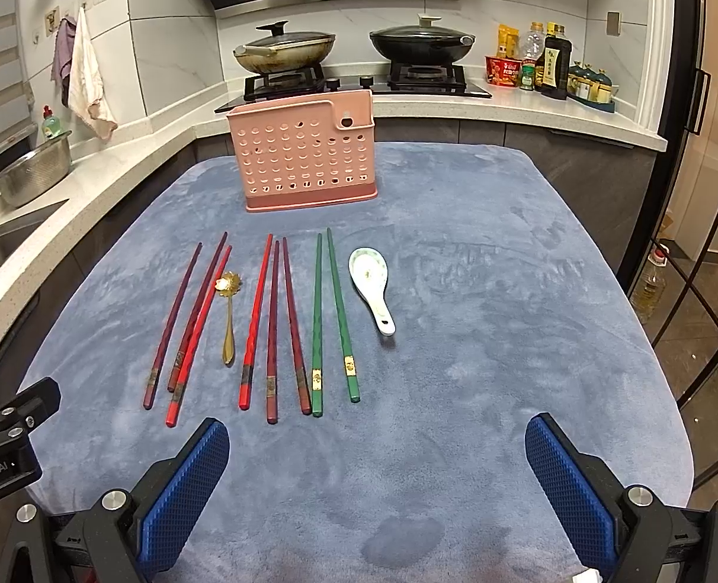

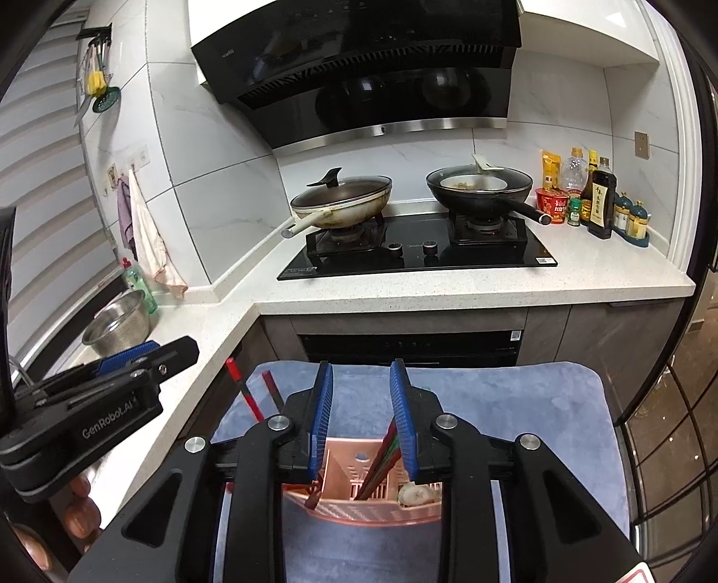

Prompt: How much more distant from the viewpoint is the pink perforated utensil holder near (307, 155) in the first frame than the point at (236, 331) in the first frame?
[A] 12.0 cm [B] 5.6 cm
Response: A

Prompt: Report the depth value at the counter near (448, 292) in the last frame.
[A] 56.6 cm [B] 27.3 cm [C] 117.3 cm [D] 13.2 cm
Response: A

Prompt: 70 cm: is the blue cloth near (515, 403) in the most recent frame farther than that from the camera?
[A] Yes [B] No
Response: B

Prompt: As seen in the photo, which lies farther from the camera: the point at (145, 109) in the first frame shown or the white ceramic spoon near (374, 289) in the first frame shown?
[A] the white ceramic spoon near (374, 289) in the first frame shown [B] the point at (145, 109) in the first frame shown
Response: B

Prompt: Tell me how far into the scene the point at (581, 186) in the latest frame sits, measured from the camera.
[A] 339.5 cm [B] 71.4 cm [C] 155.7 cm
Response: B

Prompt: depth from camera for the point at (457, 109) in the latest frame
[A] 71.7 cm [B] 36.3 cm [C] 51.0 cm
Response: A

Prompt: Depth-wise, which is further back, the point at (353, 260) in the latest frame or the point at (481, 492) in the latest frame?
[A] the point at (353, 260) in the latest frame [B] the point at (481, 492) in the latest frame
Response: A

